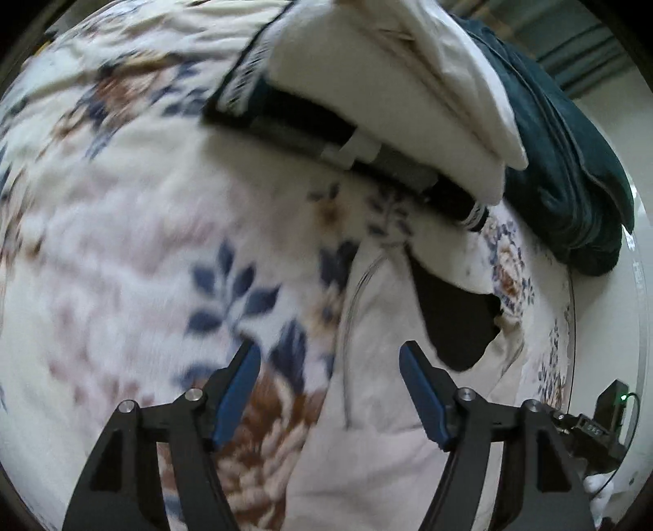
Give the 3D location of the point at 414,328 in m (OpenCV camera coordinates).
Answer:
(0.078, 0.051, 0.227)

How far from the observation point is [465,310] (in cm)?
26.6

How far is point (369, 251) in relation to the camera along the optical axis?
226mm

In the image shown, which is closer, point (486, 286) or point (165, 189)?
point (165, 189)

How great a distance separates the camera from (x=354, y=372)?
189 mm

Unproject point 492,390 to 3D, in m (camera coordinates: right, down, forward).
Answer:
(0.218, 0.157, 0.261)

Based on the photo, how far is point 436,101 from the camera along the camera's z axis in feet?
0.508

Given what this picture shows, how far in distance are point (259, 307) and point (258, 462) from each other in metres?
0.121

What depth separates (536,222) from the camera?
0.428 m

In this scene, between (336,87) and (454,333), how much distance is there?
266 mm

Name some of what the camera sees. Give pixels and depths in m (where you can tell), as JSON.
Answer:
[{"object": "dark teal blanket", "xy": [571, 163]}, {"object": "pale cream garment", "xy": [383, 429], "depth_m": 0.185}, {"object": "floral blanket", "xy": [122, 245], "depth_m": 0.132}]

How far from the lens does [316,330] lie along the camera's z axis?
188mm

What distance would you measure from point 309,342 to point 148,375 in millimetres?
126

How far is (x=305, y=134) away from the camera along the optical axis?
194 millimetres

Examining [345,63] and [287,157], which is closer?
[345,63]

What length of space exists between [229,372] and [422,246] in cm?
23.3

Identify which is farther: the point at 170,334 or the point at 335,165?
the point at 335,165

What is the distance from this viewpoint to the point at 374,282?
0.220 meters
